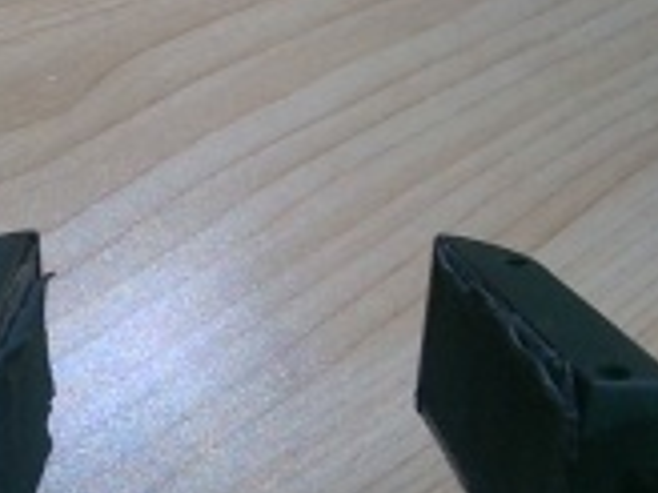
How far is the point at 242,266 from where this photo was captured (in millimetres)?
152

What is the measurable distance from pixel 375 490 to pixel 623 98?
0.119 meters

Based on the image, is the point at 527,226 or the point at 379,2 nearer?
the point at 527,226

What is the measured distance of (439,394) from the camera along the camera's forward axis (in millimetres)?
108

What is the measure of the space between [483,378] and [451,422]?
0.036ft

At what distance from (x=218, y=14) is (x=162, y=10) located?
0.039 ft

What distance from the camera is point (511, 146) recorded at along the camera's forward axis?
19.2 cm

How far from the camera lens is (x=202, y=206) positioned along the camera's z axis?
0.156 m

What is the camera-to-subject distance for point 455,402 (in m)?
0.104

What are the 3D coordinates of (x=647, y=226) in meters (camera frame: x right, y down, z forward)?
(0.064, -0.004, 0.192)

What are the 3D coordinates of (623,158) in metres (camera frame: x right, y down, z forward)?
(0.062, -0.018, 0.201)

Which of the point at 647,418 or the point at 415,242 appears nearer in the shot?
the point at 647,418

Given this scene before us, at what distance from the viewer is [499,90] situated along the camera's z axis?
0.656ft

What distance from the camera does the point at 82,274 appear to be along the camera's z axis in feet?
0.458

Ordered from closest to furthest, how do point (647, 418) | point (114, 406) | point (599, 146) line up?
point (647, 418)
point (114, 406)
point (599, 146)

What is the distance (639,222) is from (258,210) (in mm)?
82

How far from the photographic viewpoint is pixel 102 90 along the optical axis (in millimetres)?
162

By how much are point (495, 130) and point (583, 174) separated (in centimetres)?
2.1

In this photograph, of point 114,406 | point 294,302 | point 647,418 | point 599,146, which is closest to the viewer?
point 647,418

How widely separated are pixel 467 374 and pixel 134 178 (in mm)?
78

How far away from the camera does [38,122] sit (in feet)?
0.502

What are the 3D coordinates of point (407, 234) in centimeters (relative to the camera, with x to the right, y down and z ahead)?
(1.4, -0.2, 16.9)

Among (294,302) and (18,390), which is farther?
(294,302)
